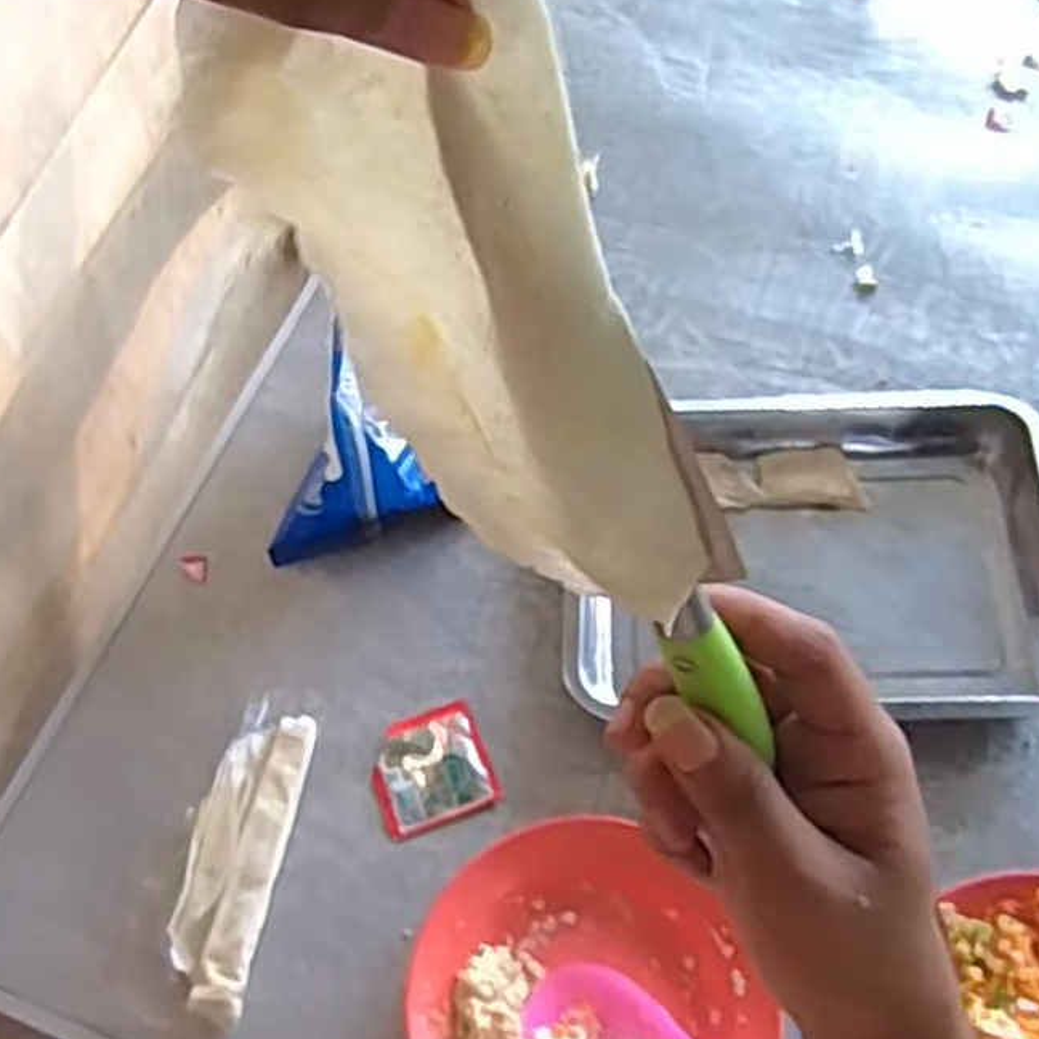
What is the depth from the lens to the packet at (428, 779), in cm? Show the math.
Edge pixels: (372, 792), (485, 748)
Actual span across the view ≈ 8.3 cm
Span in pixels = √((485 - 372)² + (792 - 748)²) = 121 px
Focal length ≈ 1170 px
Distance from the camera = focal length · actual span / span in pixels = 1170 · 8.3 / 121 = 80.3 cm
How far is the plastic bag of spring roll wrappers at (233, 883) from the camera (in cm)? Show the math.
Edge pixels: (283, 714), (199, 1016)
Actual span across the view ≈ 20.4 cm
Span in pixels = √((283 - 199)² + (1016 - 714)²) = 313 px
Distance from the camera = focal length · actual span / span in pixels = 1170 · 20.4 / 313 = 76.3 cm
